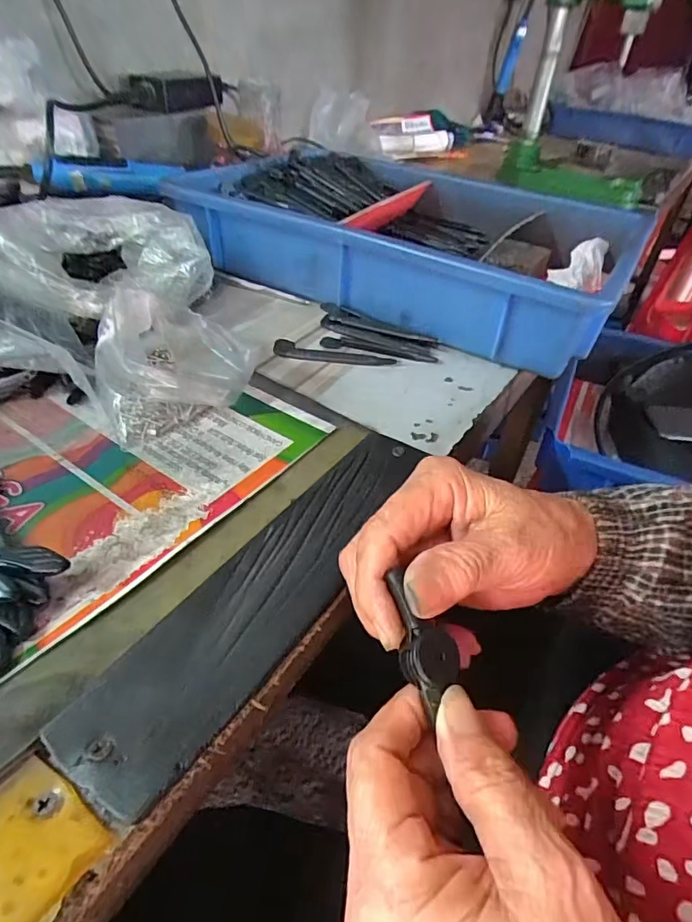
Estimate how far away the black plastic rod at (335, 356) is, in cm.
41.1
